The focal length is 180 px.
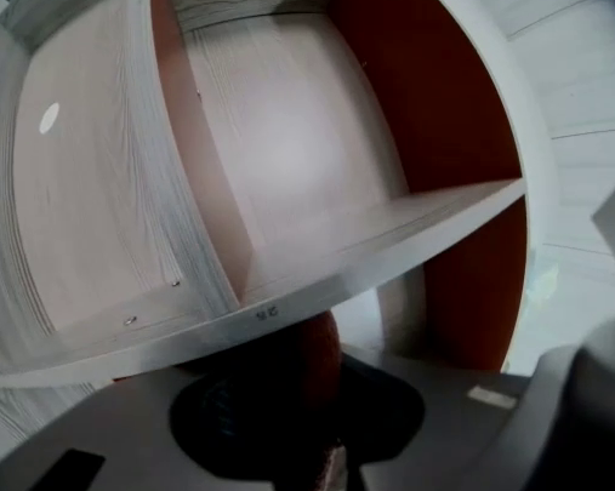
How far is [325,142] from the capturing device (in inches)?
7.33

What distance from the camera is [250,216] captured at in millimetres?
174

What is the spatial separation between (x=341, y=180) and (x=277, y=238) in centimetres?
9.5

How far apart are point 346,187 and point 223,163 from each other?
13.1 cm

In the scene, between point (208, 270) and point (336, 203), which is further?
point (336, 203)

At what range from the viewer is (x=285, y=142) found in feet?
0.573

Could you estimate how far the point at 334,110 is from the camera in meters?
0.184

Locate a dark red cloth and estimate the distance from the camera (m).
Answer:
(311, 367), 0.075 m

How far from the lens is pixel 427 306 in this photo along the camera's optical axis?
0.809ft

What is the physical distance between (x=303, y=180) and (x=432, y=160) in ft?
0.467

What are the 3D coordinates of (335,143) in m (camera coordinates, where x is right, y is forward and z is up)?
(0.032, 0.189, 0.113)

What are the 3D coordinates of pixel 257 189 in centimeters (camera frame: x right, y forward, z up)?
(-4.9, 17.3, 5.6)

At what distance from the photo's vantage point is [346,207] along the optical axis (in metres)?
0.200

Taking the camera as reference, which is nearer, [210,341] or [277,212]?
[210,341]

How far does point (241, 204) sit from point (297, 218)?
0.190 feet

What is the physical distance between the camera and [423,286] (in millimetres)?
243

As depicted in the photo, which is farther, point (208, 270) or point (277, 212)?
point (277, 212)

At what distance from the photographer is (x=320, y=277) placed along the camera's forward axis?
0.055 metres
